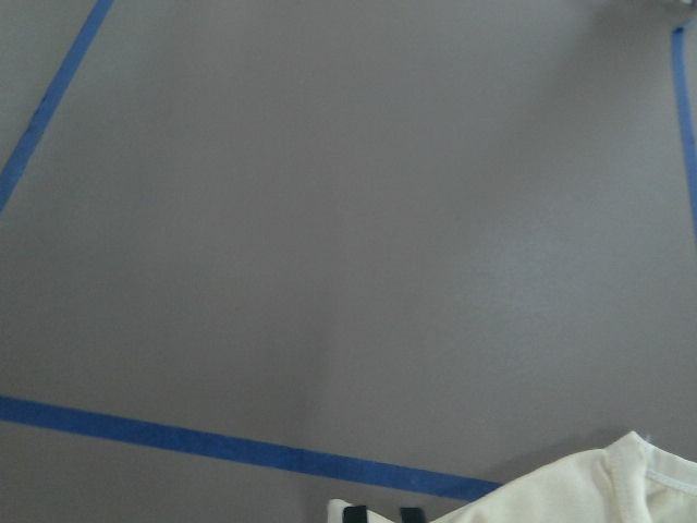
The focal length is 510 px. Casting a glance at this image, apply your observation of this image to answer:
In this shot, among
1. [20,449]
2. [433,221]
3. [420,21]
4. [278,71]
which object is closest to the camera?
[20,449]

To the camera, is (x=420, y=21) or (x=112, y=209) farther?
(x=420, y=21)

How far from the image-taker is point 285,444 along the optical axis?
0.249m

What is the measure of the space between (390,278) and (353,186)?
6.5cm

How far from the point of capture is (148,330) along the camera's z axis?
0.262 meters

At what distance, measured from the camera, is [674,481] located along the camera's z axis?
24.8cm

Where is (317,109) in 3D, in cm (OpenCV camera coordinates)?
(-2.1, -10.4, 33.9)

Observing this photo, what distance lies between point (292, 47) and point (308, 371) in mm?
231

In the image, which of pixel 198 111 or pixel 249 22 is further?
pixel 249 22

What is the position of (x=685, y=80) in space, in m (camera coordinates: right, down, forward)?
(0.270, -0.148, 0.403)

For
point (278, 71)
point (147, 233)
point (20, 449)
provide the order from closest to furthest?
point (20, 449) < point (147, 233) < point (278, 71)

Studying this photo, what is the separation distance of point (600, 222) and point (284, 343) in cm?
22.0

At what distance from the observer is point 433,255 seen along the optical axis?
0.998ft

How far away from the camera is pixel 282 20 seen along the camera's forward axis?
1.213 feet

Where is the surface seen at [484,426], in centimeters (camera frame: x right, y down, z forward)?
(7.1, 8.5, 26.6)

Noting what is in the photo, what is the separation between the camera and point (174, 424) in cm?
24.5

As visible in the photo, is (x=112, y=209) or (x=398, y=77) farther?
(x=398, y=77)

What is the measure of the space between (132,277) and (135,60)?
157mm

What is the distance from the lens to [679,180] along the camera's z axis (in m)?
0.358

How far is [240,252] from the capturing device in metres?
0.287

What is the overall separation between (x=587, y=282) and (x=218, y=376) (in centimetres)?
22.4

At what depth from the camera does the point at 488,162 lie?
0.340 m

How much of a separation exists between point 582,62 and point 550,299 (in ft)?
0.689
